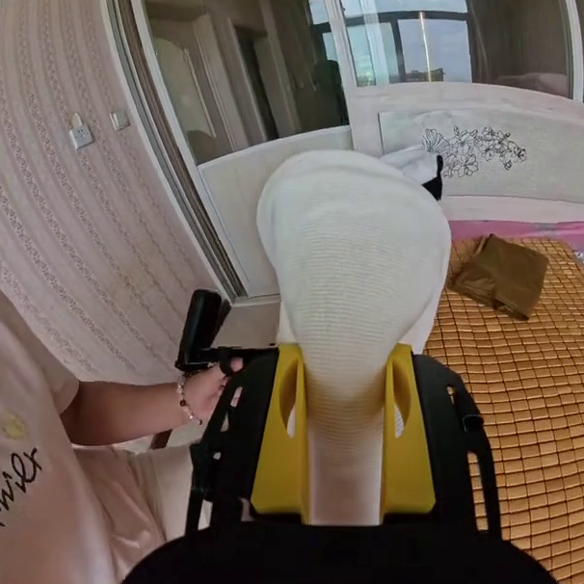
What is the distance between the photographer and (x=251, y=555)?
0.123 ft

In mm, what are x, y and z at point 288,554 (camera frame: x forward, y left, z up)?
(37, 3, -50)

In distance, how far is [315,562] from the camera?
1.36 inches

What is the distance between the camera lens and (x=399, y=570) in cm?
3.0

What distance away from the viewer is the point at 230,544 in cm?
4.0

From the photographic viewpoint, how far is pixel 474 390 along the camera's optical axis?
0.407 m

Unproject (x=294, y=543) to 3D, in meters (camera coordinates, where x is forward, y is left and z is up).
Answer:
(0.039, 0.002, -0.049)

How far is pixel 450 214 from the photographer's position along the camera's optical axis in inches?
34.99

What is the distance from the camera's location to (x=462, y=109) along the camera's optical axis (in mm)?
729

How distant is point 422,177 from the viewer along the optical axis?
55.8 cm

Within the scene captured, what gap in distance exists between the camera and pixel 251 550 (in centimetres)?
3.8
